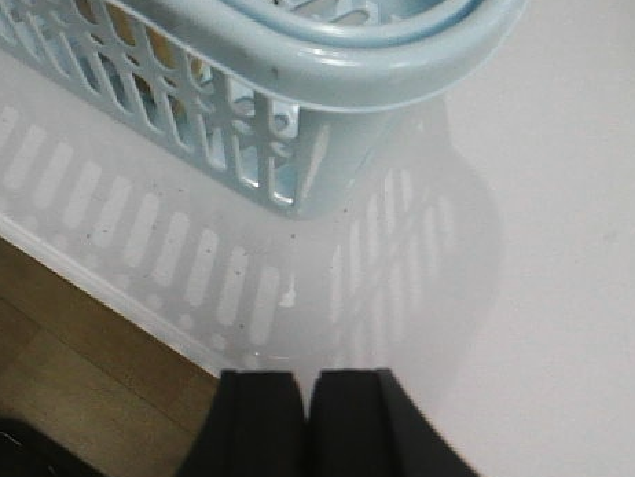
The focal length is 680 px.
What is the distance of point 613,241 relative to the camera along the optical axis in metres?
0.388

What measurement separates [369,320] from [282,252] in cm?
5.9

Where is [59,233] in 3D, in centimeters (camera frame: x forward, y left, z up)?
(35.7, 13.7, 0.3)

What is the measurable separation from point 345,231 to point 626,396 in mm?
167

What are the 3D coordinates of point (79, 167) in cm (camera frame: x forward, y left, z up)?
(37.2, 13.2, 4.0)

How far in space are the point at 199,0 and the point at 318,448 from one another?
0.458ft

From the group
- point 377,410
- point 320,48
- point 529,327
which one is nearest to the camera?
point 377,410

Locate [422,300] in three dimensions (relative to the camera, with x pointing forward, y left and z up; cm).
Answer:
(36.4, -5.6, -3.3)

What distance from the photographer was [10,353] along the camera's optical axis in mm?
1126

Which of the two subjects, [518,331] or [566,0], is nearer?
[518,331]

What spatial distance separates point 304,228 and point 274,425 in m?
0.276

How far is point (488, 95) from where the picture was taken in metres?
0.417

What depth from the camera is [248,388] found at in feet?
0.356

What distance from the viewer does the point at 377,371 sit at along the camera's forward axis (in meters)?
0.114

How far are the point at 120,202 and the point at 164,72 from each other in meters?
0.103

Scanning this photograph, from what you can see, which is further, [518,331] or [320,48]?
[518,331]

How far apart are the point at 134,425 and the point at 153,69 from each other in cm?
92.9

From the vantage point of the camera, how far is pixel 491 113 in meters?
0.412

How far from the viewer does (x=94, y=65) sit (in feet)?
1.076

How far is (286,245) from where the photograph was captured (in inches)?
14.46

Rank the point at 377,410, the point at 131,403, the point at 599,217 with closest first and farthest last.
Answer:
the point at 377,410, the point at 599,217, the point at 131,403

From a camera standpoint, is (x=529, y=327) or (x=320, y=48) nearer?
(x=320, y=48)

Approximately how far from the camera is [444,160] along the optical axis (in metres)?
0.397
